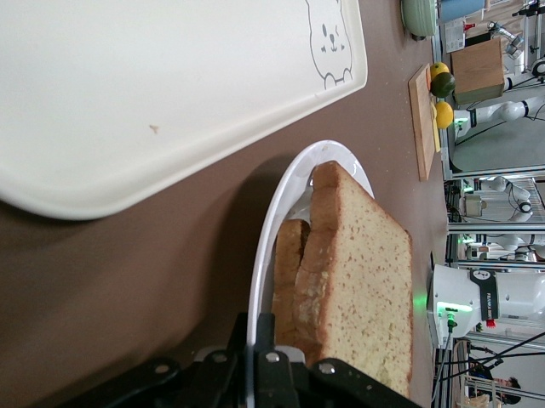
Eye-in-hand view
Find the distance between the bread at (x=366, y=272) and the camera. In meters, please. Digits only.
0.19
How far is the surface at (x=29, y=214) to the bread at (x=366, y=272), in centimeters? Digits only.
16
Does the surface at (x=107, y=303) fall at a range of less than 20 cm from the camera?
Yes
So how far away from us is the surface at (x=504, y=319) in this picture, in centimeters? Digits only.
77
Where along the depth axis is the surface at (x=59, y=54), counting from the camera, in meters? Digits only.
0.10
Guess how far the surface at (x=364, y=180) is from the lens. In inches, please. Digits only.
11
